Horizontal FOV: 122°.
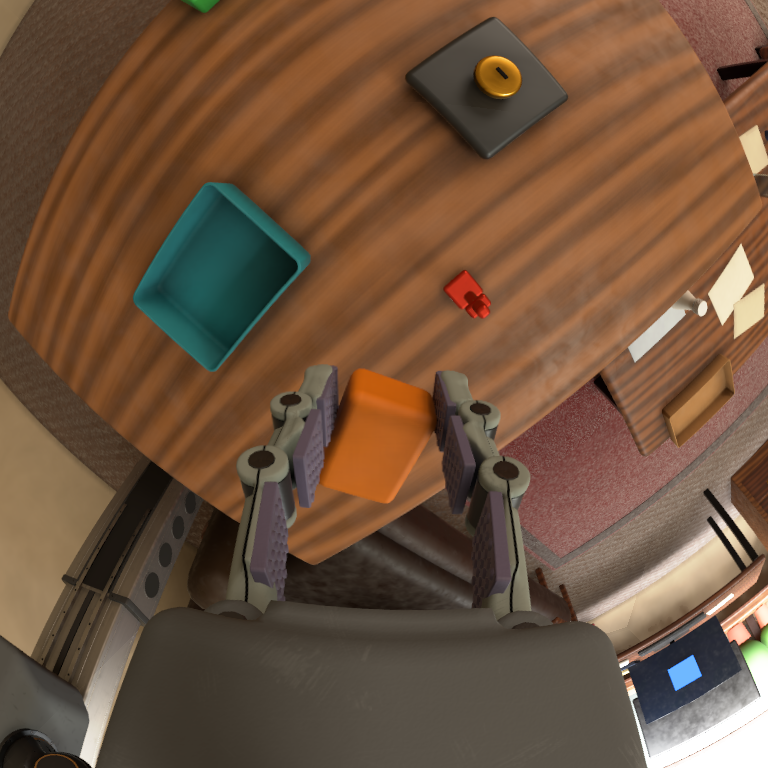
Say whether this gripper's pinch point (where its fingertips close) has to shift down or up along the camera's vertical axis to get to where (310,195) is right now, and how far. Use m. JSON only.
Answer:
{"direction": "up", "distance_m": 0.204}

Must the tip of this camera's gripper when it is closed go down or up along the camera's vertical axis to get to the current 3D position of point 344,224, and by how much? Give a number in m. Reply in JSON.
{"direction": "up", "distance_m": 0.175}

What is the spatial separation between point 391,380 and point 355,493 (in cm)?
5.3

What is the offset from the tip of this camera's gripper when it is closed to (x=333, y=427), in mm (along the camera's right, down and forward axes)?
(-21, 6, 6)

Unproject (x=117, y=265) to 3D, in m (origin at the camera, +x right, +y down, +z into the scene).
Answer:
(-0.334, -0.149, 0.348)

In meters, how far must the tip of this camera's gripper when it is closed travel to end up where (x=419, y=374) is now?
0.292

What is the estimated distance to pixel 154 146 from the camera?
28.4 centimetres

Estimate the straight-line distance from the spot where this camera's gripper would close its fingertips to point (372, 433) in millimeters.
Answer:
9

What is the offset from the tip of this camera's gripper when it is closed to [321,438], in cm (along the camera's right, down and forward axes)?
(-2.2, 0.8, -1.6)

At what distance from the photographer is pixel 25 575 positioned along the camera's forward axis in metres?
0.896

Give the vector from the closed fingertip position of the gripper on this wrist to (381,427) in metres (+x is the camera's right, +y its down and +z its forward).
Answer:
(-0.001, 0.005, -0.001)

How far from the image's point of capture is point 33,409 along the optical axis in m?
1.369

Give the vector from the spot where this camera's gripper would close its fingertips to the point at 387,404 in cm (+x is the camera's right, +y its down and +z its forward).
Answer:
(0.1, -0.4, -0.4)

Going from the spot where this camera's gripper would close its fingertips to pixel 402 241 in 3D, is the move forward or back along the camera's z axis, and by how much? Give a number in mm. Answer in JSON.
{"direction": "forward", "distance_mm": 214}

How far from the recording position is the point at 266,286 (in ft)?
1.214

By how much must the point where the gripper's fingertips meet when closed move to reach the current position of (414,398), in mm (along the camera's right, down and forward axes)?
(12, -6, 6)

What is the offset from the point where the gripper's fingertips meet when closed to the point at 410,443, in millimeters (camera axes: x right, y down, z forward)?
(10, 12, 2)

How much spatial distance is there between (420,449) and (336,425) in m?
0.035

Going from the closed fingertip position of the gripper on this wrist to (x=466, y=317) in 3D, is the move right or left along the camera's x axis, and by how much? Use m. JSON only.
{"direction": "right", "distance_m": 0.093}

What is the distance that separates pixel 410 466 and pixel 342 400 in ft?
0.131
